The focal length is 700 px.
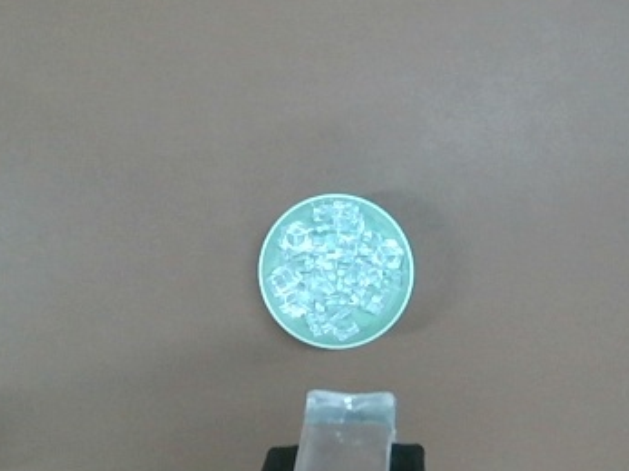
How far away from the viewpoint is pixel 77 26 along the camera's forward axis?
2.243 ft

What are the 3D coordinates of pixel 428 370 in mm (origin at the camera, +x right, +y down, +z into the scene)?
(108, 127, 654)

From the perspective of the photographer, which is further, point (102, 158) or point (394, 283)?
point (102, 158)

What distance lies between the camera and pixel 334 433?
0.512 feet

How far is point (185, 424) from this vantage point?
685mm

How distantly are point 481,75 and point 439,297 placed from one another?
211 mm

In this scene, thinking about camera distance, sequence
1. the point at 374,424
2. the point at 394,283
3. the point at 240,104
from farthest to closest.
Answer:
the point at 240,104
the point at 394,283
the point at 374,424

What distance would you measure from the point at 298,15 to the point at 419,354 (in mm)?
336

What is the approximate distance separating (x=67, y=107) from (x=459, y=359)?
1.440 feet

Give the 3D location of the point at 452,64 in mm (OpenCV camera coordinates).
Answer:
(128, -159, 639)

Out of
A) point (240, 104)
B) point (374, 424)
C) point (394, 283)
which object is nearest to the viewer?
point (374, 424)

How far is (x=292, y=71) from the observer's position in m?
0.66

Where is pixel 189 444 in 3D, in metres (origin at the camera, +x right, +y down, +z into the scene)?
(-0.118, 0.200, 0.686)

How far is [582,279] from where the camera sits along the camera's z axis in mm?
632

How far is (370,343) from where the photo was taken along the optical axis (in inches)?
25.99

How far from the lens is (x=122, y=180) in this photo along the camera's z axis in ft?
2.24

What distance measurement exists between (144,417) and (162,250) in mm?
161

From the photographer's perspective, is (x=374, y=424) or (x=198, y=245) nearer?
(x=374, y=424)

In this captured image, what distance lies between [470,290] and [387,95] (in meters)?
0.20

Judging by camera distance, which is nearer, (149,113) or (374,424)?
(374,424)

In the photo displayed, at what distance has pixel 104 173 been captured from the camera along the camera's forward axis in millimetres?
686

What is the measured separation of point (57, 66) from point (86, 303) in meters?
0.23

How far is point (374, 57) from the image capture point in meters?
0.65
